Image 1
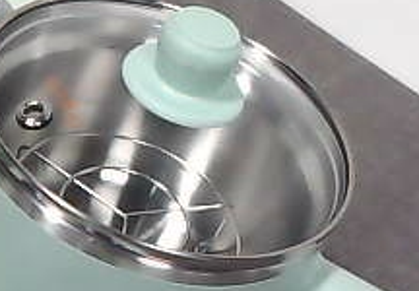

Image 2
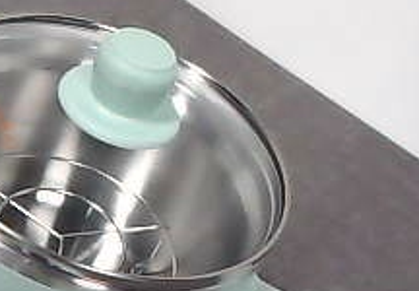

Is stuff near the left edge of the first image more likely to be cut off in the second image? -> Yes.
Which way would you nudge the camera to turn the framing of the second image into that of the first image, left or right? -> Left.
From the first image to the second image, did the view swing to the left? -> No.
